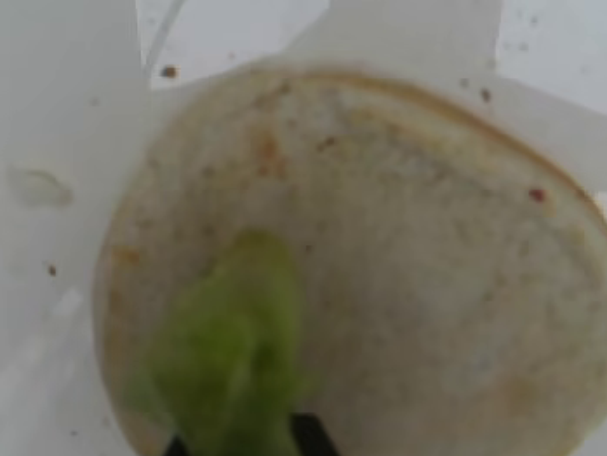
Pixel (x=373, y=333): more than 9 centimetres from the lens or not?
Yes
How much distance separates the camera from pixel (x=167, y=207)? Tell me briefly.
The range from the camera to pixel (x=167, y=207) is 14 centimetres.
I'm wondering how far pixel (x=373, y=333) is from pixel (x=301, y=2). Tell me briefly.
From pixel (x=301, y=2) to pixel (x=373, y=333) it is 5 centimetres.
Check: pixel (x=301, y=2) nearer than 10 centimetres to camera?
No
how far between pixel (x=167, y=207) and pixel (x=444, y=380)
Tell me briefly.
The distance from pixel (x=167, y=207) to pixel (x=444, y=380) is 5 centimetres.
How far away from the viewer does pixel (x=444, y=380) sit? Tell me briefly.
In camera coordinates, pixel (x=444, y=380) has a depth of 14 centimetres.
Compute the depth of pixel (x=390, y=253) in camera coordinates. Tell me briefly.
The distance from the camera to pixel (x=390, y=253) is 14 centimetres.
